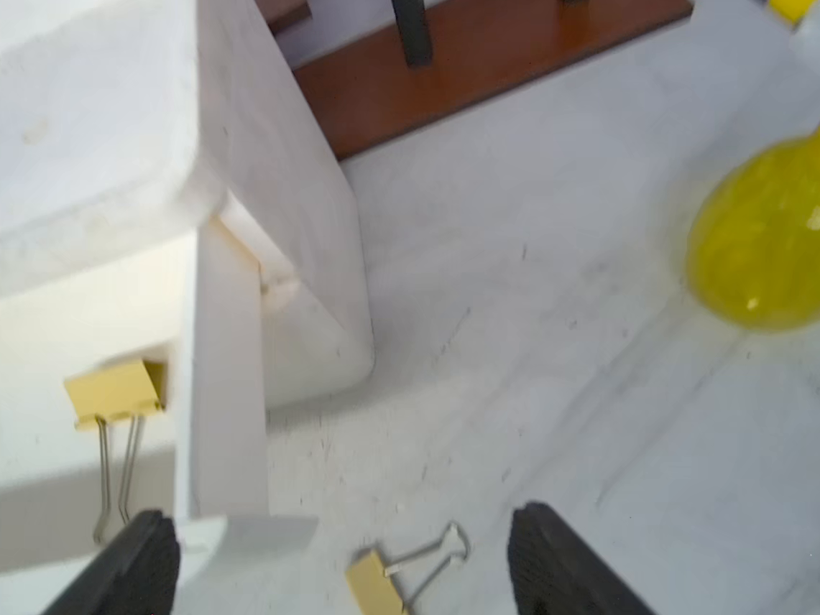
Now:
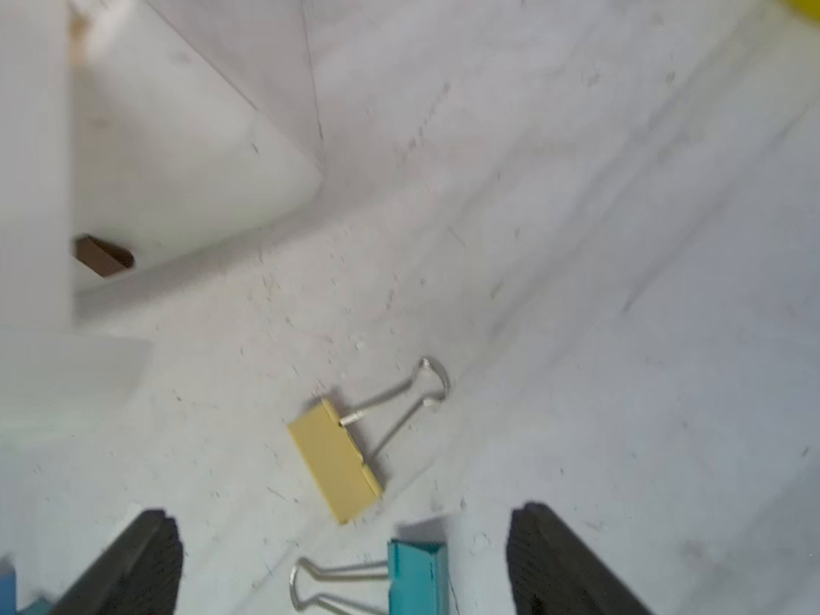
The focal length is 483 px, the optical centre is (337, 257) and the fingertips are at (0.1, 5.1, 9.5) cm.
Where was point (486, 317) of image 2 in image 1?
[498, 495]
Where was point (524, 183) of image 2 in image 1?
[526, 394]
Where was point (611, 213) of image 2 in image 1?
[586, 426]
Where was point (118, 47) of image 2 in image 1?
[285, 308]
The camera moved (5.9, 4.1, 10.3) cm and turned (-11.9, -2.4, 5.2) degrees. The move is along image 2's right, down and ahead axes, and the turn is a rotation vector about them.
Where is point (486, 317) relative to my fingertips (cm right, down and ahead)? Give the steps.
Same point in image 1: (498, 495)
Lens distortion: small, but non-square pixels can throw off triangulation
Estimated depth ≈ 24.0 cm
Right of the camera ≈ 7.4 cm
Down from the camera ≈ 2.8 cm
From the fingertips = (right, down, depth) − fingertips = (7.4, 2.8, 24.0) − (0.1, 5.1, 9.5) = (7.3, -2.3, 14.5) cm
Between the fingers? no
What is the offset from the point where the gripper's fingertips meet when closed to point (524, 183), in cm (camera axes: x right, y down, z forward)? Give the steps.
Same point in image 1: (526, 394)
Lens distortion: small, but non-square pixels can throw off triangulation
Estimated depth ≈ 24.9 cm
Right of the camera ≈ 9.7 cm
Down from the camera ≈ -3.6 cm
From the fingertips = (right, down, depth) − fingertips = (9.7, -3.6, 24.9) − (0.1, 5.1, 9.5) = (9.6, -8.7, 15.4) cm
Between the fingers? no
